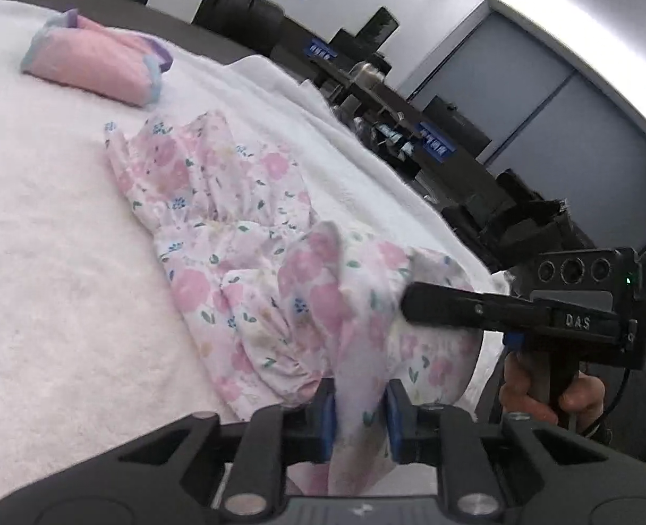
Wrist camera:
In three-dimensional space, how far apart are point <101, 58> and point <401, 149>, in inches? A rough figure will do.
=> Around 35 inches
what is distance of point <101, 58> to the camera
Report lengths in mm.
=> Around 292 millimeters
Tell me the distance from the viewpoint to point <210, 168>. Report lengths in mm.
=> Around 256 millimeters
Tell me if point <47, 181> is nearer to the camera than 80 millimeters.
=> No
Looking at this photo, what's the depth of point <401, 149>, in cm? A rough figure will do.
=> Around 108 centimeters
